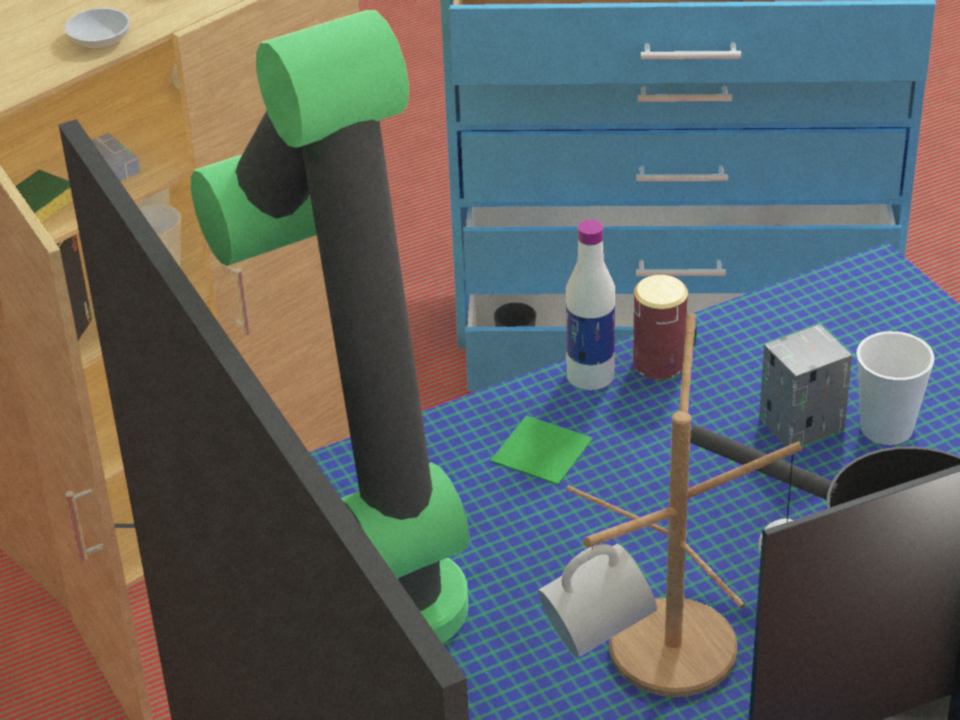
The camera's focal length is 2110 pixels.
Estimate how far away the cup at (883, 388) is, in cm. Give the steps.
True size: about 7.7 cm
Edge pixels: (859, 388), (925, 388)
Size in pixels = 925 - 859 = 66 px
Depth = focal length * true size / size in pixels = 2110 * 7.7 / 66 = 246.2 cm
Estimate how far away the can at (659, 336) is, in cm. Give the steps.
True size: about 13.3 cm
Edge pixels: (658, 379), (661, 275)
Size in pixels = sqrt((661 - 658)^2 + (379 - 275)^2) = 104 px
Depth = focal length * true size / size in pixels = 2110 * 13.3 / 104 = 269.8 cm
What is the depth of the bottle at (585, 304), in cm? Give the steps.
True size: about 5.9 cm
Edge pixels: (566, 304), (614, 304)
Size in pixels = 614 - 566 = 48 px
Depth = focal length * true size / size in pixels = 2110 * 5.9 / 48 = 259.4 cm
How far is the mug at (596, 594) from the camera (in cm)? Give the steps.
True size: about 10.2 cm
Edge pixels: (551, 621), (639, 569)
Size in pixels = sqrt((639 - 551)^2 + (621 - 569)^2) = 102 px
Depth = focal length * true size / size in pixels = 2110 * 10.2 / 102 = 211.0 cm
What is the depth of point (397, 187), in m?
4.290
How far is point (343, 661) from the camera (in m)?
1.801
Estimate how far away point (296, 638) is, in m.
1.935
